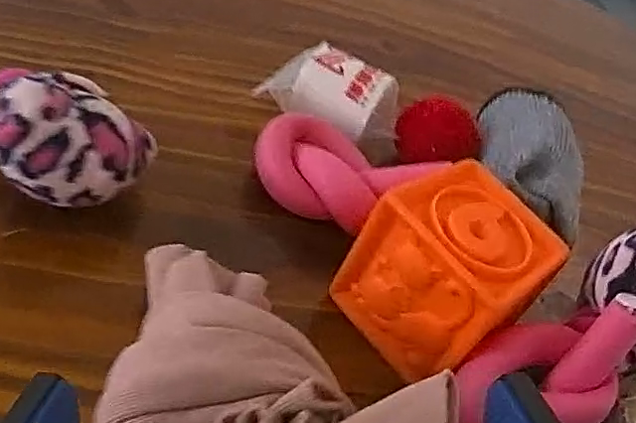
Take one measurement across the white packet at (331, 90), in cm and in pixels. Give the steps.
True size: about 5.5 cm
Endpoints: (283, 65), (392, 122)
Apparent size = sqrt((392 - 283)^2 + (122 - 65)^2) = 123 px
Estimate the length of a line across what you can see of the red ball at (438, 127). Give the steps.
True size: about 3.8 cm
Endpoints: (393, 129), (477, 127)
Apparent size = sqrt((477 - 393)^2 + (129 - 127)^2) = 84 px
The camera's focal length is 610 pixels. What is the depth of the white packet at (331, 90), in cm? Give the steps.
Distance from the camera = focal length * true size / apparent size = 610 * 5.5 / 123 = 27.3 cm
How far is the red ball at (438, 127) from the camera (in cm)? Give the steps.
Distance from the camera = focal length * true size / apparent size = 610 * 3.8 / 84 = 27.6 cm
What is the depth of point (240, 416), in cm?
12.7
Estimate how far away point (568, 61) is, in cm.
48.3
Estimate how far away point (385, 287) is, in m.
0.196
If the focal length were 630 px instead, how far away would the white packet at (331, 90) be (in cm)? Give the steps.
Distance from the camera = focal length * true size / apparent size = 630 * 5.5 / 123 = 28.2 cm
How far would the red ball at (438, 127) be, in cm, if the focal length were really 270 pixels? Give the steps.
Distance from the camera = focal length * true size / apparent size = 270 * 3.8 / 84 = 12.2 cm
